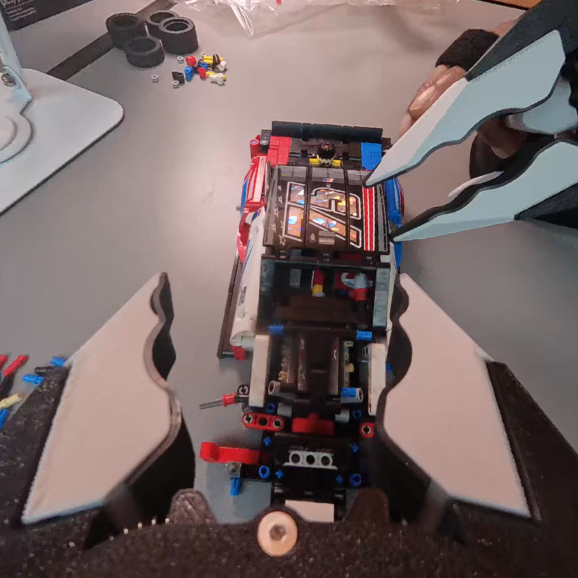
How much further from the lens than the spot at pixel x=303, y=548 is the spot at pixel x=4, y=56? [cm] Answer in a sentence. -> Seen from the camera, the spot at pixel x=4, y=56 lies further off than the spot at pixel x=303, y=548 by about 30 centimetres.
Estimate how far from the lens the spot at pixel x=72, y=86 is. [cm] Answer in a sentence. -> The z-distance from the camera to the spot at pixel x=72, y=86 is 39 centimetres.
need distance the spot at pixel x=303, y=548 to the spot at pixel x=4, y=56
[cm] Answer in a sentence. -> Going straight from the spot at pixel x=303, y=548 to the spot at pixel x=4, y=56 covers 48 centimetres.
